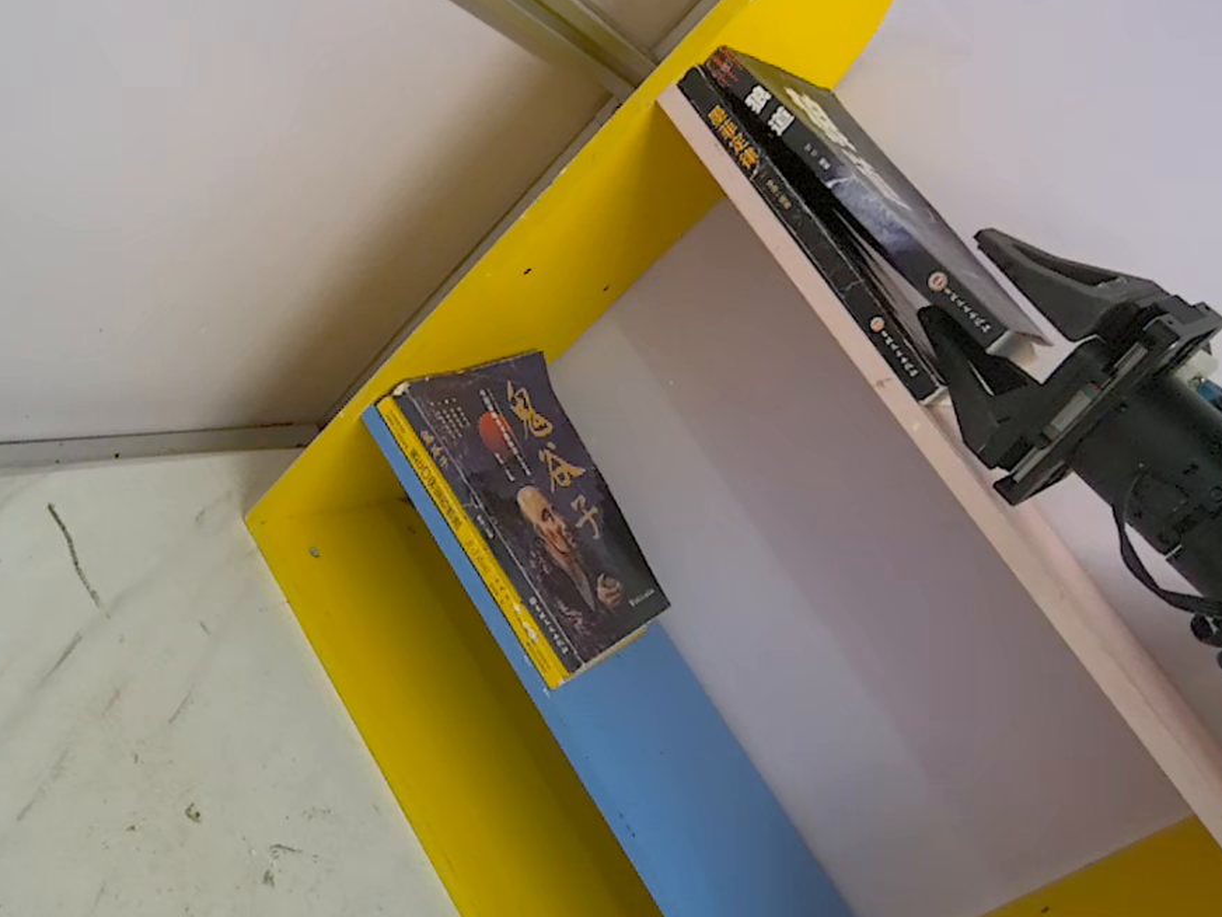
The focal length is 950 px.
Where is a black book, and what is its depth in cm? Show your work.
Pixel: (820, 237)
Opposite edges: (695, 69), (940, 391)
Span in pixels = √((940 − 695)² + (391 − 69)²) = 405 px
Real span ≈ 20.7 cm
Depth = focal length × real span / span in pixels = 950 × 20.7 / 405 = 48.6 cm
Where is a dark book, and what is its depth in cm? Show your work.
Pixel: (484, 429)
Opposite edges: (453, 373), (621, 645)
Span in pixels = √((621 − 453)² + (645 − 373)²) = 320 px
Real span ≈ 20.9 cm
Depth = focal length × real span / span in pixels = 950 × 20.9 / 320 = 62.0 cm
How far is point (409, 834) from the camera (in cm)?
63.4
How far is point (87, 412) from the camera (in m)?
0.644
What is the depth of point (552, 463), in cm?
69.0
